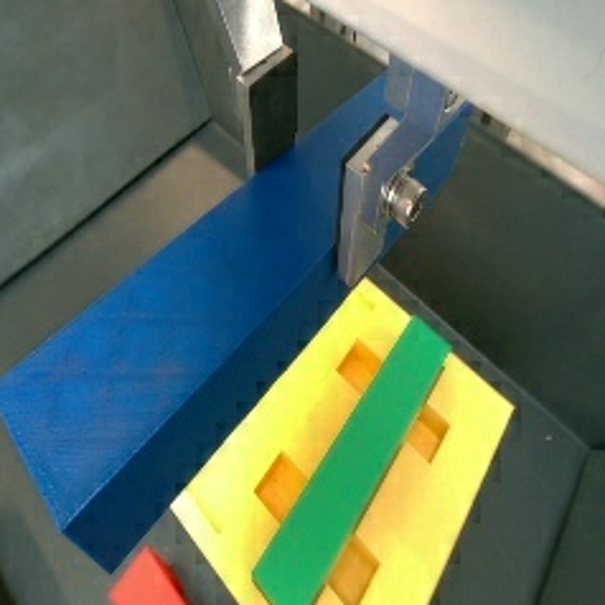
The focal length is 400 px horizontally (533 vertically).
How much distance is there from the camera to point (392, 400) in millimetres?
306

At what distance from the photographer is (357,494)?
0.275 m

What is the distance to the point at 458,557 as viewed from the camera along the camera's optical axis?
0.337 meters

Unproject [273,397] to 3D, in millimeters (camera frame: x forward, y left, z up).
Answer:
(338, 25, -61)

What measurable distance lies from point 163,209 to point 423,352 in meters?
0.334

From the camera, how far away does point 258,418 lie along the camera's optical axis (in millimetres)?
330

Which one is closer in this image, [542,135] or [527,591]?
[542,135]

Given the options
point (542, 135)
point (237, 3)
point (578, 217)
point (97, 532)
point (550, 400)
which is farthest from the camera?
point (550, 400)

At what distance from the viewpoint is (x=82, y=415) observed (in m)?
0.100

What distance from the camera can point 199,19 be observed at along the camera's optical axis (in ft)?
1.631

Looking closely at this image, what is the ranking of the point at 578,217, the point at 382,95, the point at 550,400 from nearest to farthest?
1. the point at 382,95
2. the point at 578,217
3. the point at 550,400

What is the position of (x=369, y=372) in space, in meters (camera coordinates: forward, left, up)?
(0.372, -0.063, -0.049)

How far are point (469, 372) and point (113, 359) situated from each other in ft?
1.037

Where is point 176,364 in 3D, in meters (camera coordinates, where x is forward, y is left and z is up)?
(0.109, 0.035, -0.013)

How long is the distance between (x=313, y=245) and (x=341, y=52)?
32.5 cm

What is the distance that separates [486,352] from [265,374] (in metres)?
0.351

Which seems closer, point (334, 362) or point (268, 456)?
point (268, 456)

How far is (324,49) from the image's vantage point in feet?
1.362

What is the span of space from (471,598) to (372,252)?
0.293 m

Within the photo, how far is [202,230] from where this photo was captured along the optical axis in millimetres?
135

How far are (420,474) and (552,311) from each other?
16.6 cm

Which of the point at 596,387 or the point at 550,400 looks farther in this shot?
the point at 550,400

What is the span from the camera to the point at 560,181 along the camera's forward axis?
317mm
